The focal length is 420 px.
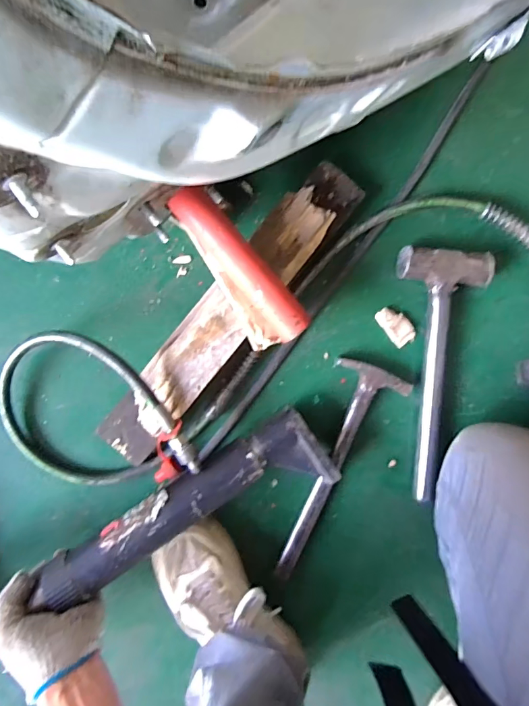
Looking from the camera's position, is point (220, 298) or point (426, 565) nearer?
point (220, 298)

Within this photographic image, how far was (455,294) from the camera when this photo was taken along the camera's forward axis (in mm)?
562

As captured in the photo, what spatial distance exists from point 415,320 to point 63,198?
48.0 cm

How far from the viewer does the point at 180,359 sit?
0.50m

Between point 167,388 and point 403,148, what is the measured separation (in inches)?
17.52

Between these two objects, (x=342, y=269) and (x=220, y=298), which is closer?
(x=220, y=298)

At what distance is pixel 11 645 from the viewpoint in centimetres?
42.3

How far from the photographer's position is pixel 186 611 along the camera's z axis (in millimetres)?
525

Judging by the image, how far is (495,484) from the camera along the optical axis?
479mm

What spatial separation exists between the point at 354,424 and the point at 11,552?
1.602ft

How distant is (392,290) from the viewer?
0.57m

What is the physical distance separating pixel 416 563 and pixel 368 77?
1.916 ft

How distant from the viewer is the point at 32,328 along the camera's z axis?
0.56 m

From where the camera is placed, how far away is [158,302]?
0.56 m

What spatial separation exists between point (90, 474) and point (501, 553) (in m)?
0.48

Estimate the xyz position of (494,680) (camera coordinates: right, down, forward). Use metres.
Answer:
(0.196, 0.282, 0.412)

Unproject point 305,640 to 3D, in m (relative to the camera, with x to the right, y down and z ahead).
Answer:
(0.050, 0.375, 0.598)

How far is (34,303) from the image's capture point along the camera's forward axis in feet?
1.81

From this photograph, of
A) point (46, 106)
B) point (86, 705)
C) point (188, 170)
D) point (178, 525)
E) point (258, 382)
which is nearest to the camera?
point (46, 106)

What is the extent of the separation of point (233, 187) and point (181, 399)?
286 millimetres

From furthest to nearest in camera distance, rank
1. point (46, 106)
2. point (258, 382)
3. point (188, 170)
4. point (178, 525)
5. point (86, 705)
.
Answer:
point (258, 382), point (178, 525), point (86, 705), point (188, 170), point (46, 106)

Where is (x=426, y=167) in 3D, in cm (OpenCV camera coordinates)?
(21.2, -24.8, 56.4)
